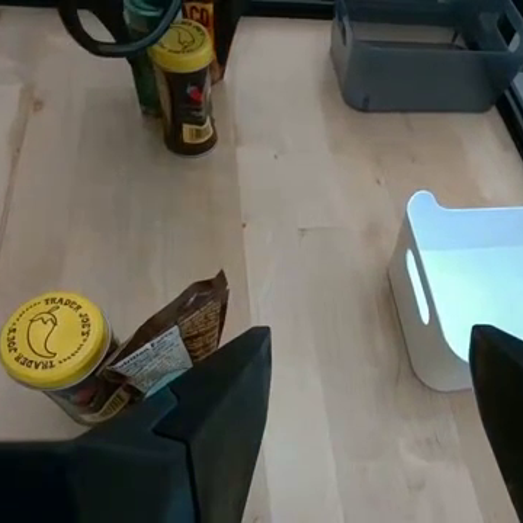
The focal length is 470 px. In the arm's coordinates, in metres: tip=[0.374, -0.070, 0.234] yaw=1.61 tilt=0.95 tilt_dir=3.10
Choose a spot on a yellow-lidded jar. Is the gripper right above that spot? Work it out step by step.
Yellow-lidded jar: pixel (57, 340)
Where the gripper would land: (297, 493)
Offset right in the picture ≈ -0.126 m
Offset up in the picture ≈ 0.049 m
Picture right, in the arm's axes = (cos(yaw), sin(yaw)) = (cos(1.61), sin(1.61)) = (-0.039, 0.999)
Picture up, in the arm's axes = (-sin(yaw), cos(yaw)) = (-0.999, -0.039)
Move = offset right * picture right + offset up * picture up = -0.126 * (-0.039, 0.999) + 0.049 * (-0.999, -0.039) = (-0.044, -0.128) m
Target = tip + move = (0.374, -0.070) + (-0.044, -0.128) = (0.330, -0.198) m
Distance to move = sqrt((-0.044)^2 + (-0.128)^2) = 0.135 m
Lined up (within 0.02 m)? 0.135 >= 0.02, so no
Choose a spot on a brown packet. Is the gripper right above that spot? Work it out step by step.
Brown packet: pixel (177, 339)
Where the gripper would land: (297, 493)
Offset right in the picture ≈ -0.073 m
Offset up in the picture ≈ 0.060 m
Picture right, in the arm's axes = (cos(yaw), sin(yaw)) = (cos(1.61), sin(1.61)) = (-0.039, 0.999)
Picture up, in the arm's axes = (-sin(yaw), cos(yaw)) = (-0.999, -0.039)
Move = offset right * picture right + offset up * picture up = -0.073 * (-0.039, 0.999) + 0.060 * (-0.999, -0.039) = (-0.057, -0.075) m
Target = tip + move = (0.374, -0.070) + (-0.057, -0.075) = (0.317, -0.145) m
Distance to move = sqrt((-0.057)^2 + (-0.075)^2) = 0.094 m
Lined up (within 0.02 m)? 0.094 >= 0.02, so no
